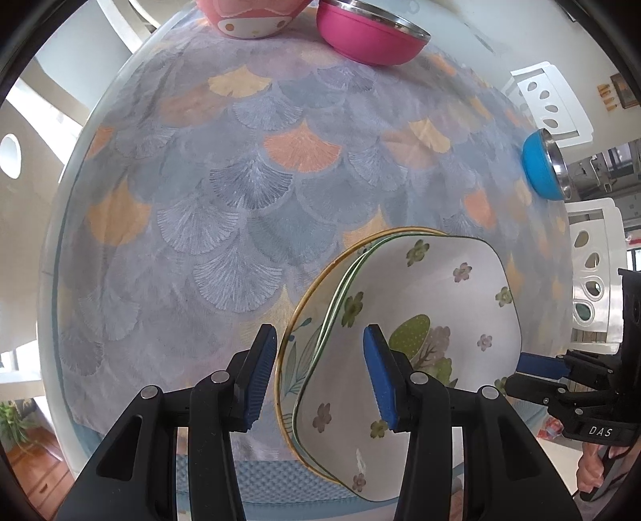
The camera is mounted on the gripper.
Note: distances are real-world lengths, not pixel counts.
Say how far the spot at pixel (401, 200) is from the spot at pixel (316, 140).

8 centimeters

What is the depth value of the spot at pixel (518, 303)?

20 centimeters

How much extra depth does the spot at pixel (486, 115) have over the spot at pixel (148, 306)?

11 centimeters

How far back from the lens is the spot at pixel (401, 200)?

17 centimeters

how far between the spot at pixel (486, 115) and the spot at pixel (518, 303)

25 centimeters

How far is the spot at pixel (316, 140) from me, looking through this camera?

16 centimeters

